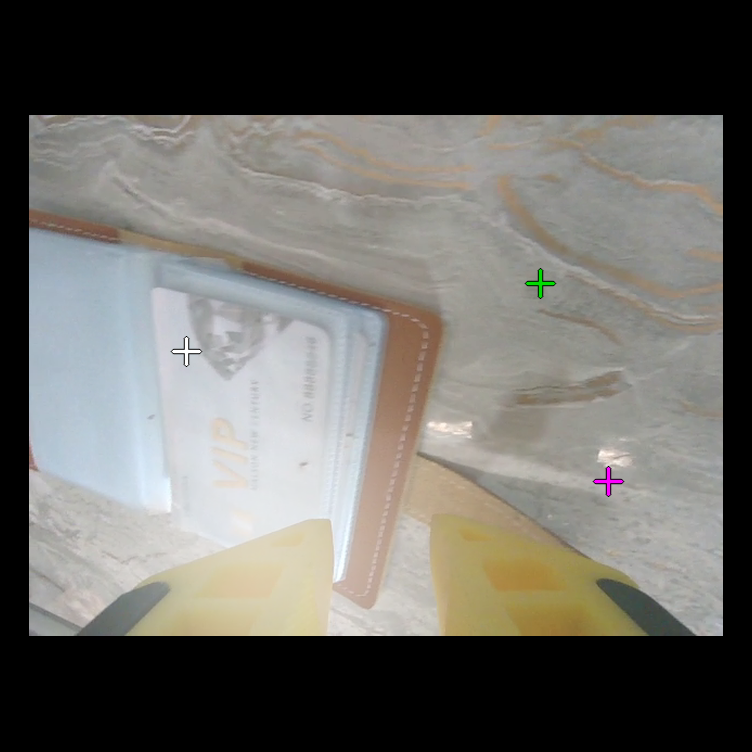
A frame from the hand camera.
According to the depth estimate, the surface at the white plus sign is 12.1 cm from the camera.
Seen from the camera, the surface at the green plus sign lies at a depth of 9.3 cm.
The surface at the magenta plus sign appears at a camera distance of 10.3 cm.
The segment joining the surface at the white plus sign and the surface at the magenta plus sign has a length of 11.7 cm.
